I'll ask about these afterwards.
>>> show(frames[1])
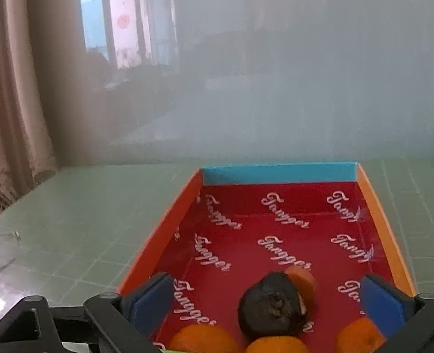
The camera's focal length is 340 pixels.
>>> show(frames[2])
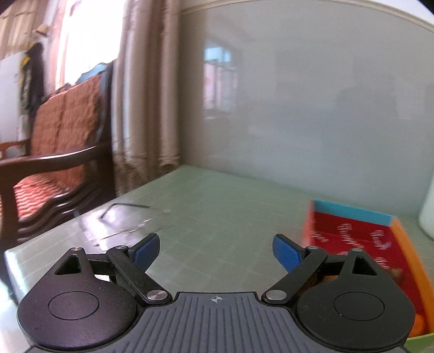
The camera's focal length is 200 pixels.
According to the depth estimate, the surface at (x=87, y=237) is 26.1cm from the camera.
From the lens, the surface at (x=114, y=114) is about 52.6cm away.
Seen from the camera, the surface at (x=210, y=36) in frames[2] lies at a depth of 47.8cm.
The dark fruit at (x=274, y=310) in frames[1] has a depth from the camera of 20.3cm.
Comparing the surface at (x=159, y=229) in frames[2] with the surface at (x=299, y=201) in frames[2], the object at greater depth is the surface at (x=299, y=201) in frames[2].
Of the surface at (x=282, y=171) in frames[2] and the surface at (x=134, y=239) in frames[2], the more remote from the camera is the surface at (x=282, y=171) in frames[2].
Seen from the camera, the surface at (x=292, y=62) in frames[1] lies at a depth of 48.3cm.
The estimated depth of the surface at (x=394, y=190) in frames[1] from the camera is 37.8cm.
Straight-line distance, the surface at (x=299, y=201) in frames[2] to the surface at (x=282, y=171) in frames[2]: 11.9cm.
